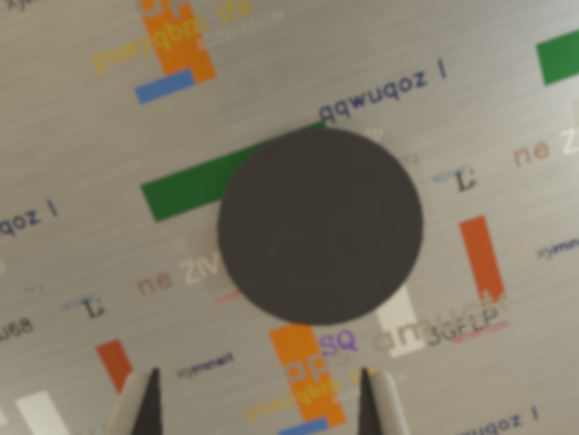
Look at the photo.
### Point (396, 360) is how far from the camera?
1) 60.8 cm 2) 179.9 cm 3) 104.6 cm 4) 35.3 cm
4) 35.3 cm

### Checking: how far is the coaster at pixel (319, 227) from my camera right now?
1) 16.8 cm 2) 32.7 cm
2) 32.7 cm

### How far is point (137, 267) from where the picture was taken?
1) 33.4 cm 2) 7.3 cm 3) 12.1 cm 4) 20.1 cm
1) 33.4 cm

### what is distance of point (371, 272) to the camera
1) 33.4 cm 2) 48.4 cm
1) 33.4 cm

